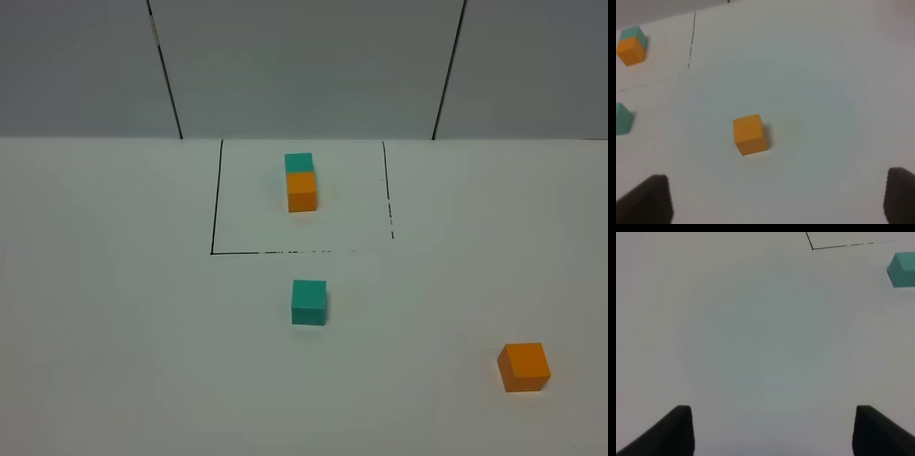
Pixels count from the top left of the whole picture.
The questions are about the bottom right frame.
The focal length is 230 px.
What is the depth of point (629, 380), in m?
0.319
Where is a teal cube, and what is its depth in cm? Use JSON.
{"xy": [902, 270], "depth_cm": 40.1}
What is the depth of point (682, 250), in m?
0.462
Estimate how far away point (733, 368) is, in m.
0.330
